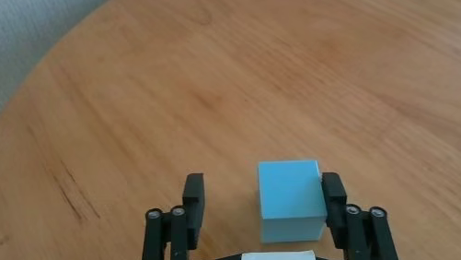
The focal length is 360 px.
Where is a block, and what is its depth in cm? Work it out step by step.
Position in the image: (291, 192)
Edge pixels: (290, 160), (294, 241)
Size in the image = sqrt((294 - 290)^2 + (241 - 160)^2) = 81 px
True size: about 4.1 cm
Distance = focal length * true size / size in the image = 360 * 4.1 / 81 = 18.2 cm
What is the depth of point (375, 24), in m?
0.307
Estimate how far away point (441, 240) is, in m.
0.183
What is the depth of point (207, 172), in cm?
21.5
